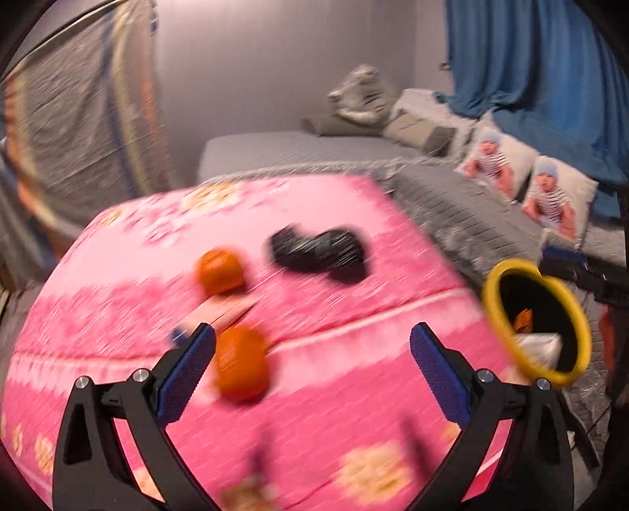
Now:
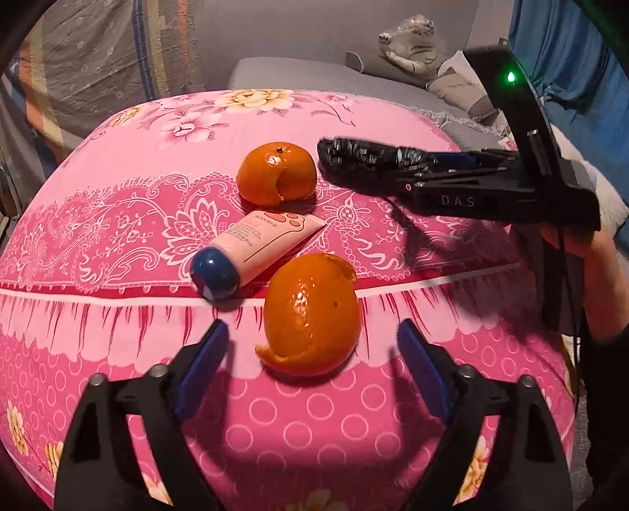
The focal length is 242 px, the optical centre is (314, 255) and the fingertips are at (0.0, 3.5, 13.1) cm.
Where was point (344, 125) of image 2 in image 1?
[279, 213]
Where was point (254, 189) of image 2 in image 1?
[205, 285]
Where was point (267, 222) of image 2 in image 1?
[213, 307]
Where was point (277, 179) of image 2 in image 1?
[219, 277]
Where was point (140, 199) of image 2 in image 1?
[132, 294]
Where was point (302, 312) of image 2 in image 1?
[228, 362]
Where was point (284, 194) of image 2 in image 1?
[225, 286]
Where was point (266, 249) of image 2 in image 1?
[213, 324]
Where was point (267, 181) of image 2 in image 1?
[213, 279]
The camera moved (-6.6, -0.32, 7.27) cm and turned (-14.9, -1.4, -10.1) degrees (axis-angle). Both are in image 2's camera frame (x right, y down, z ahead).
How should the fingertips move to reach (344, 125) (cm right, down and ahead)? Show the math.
Same point in image 1: (279, 213)
Lens distortion: too large to triangulate
Depth ≈ 29.1 cm
Right of the camera ≈ 4.0 cm
Down from the camera ≈ -17.5 cm
From the fingertips = (right, down, depth) − fingertips = (4.0, -17.5, 29.1) − (0.0, 3.5, 13.1) = (4.0, -21.0, 16.0) cm
Is that point where the fingertips would close? no
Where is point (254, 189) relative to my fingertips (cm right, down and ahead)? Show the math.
Same point in image 1: (205, 285)
Lens distortion: too large to triangulate
Depth ≈ 16.6 cm
Right of the camera ≈ -4.4 cm
Down from the camera ≈ -4.7 cm
From the fingertips = (right, down, depth) − fingertips = (-4.4, -4.7, 16.6) − (0.0, 3.5, 13.1) = (-4.4, -8.2, 3.5) cm
Is that point where the fingertips would close? no
